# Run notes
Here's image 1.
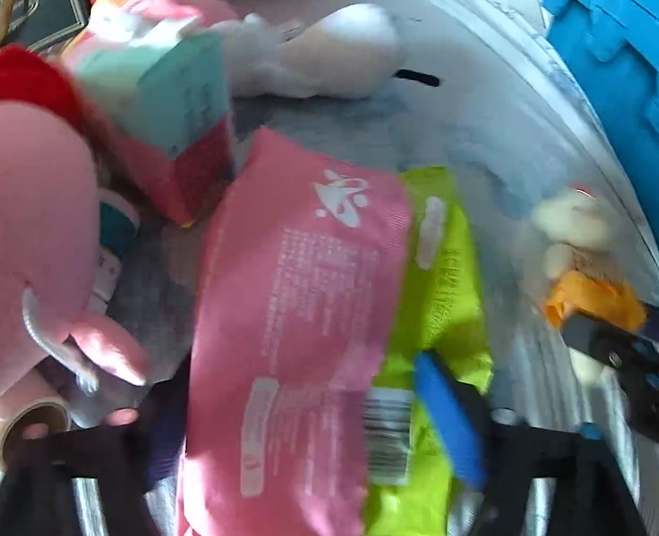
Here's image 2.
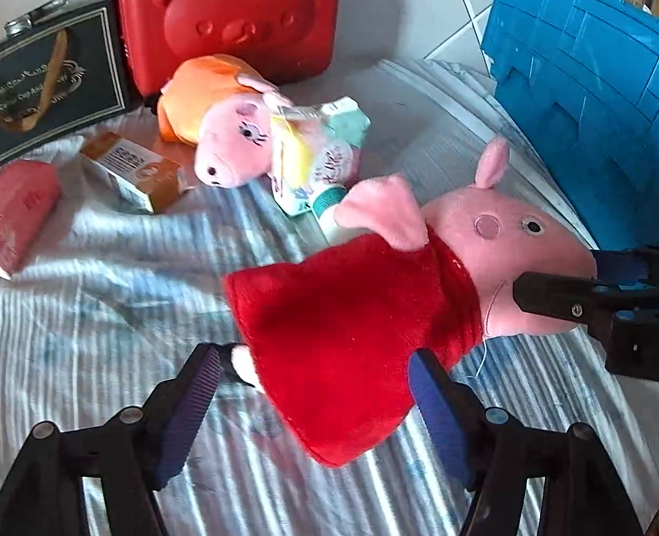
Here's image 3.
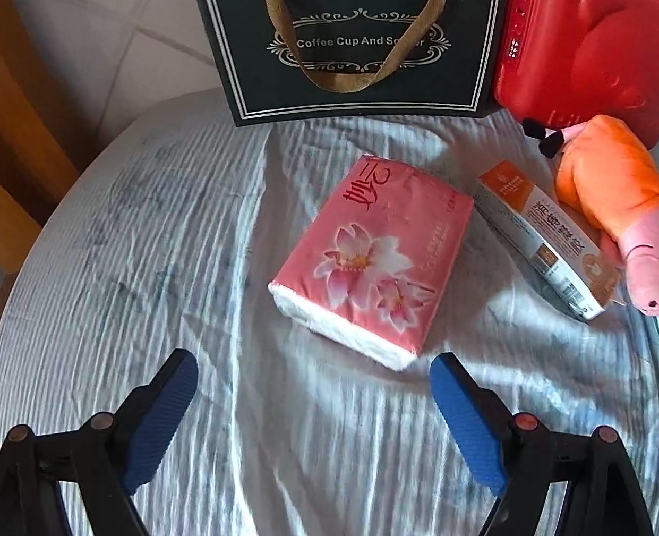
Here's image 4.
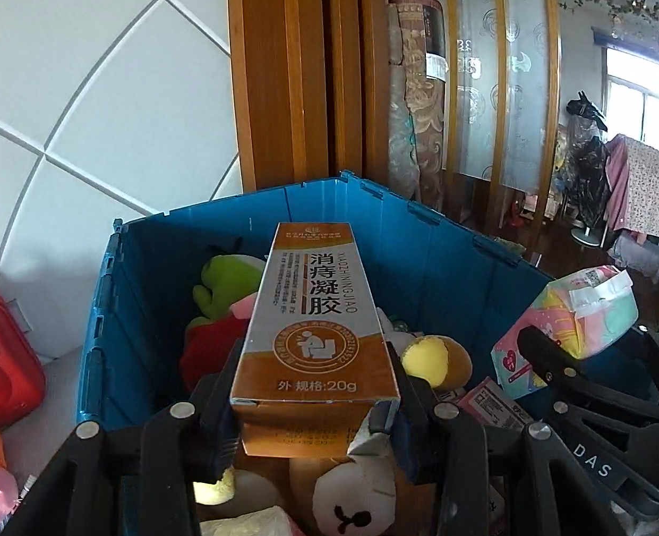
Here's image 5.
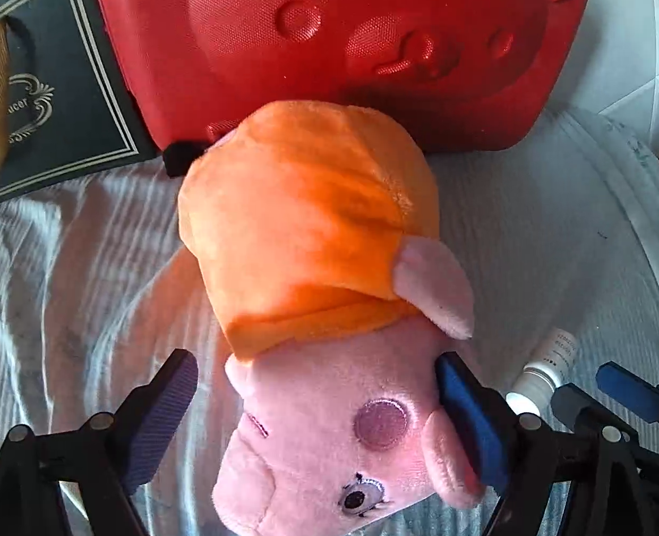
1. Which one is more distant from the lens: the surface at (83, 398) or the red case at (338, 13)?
It's the surface at (83, 398).
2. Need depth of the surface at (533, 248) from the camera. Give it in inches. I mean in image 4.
46.3 inches.
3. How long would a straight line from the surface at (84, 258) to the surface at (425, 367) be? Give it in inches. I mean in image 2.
I get 10.3 inches.
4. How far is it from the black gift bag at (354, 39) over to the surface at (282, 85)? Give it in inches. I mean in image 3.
Around 3.3 inches.
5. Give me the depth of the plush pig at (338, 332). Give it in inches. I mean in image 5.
It's 3.9 inches away.
